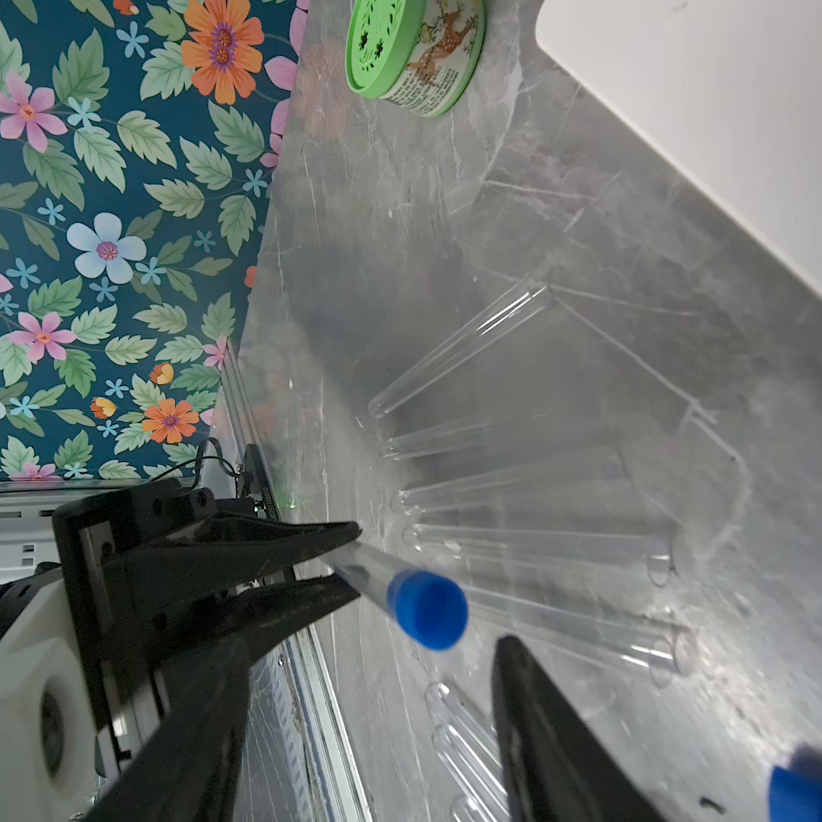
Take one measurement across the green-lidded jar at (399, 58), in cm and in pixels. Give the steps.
True span: about 7.5 cm
Endpoints: (346, 58), (478, 58)
Span in pixels = 478 - 346 = 132 px
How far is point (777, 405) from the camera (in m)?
0.133
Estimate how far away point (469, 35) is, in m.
0.243
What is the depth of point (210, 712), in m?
0.081
